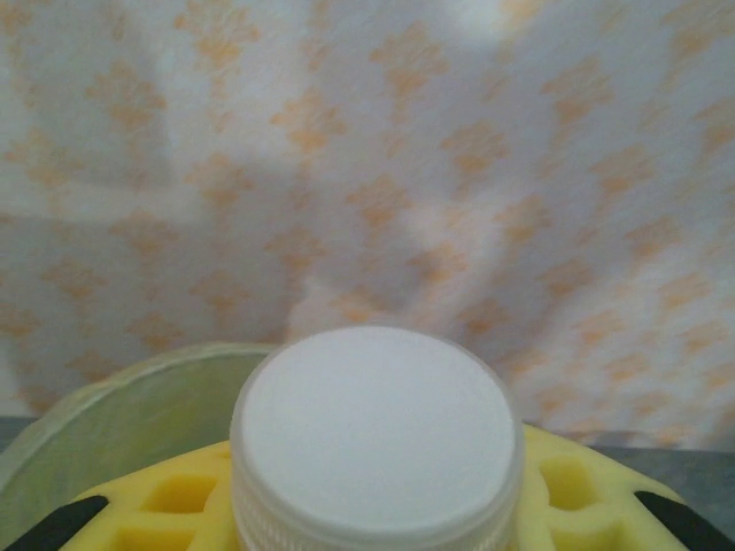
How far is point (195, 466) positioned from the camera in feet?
0.237

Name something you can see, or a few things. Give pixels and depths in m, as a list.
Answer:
- white-capped bottle [377,431]: 0.059 m

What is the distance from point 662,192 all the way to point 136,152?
0.477 metres

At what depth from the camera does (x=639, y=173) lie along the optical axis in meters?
0.413

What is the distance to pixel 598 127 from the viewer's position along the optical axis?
15.19 inches

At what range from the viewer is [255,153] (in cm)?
38.0

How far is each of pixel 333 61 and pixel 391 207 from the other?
13.4cm

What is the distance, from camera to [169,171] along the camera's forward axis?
385 millimetres

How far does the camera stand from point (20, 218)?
40.1cm

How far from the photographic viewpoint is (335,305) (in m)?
0.482

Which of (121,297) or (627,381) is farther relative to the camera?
(627,381)

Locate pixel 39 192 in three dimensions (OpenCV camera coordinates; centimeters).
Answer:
(-27.9, -7.3, 38.8)

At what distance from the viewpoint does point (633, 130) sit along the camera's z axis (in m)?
0.389

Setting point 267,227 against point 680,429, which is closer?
point 267,227

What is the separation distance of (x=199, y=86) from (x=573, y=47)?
29.2 centimetres

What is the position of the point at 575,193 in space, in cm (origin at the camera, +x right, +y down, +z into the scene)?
(20.1, -7.8, 42.1)

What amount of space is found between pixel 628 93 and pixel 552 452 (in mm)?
398

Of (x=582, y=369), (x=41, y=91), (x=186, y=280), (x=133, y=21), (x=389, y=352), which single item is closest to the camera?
(x=389, y=352)
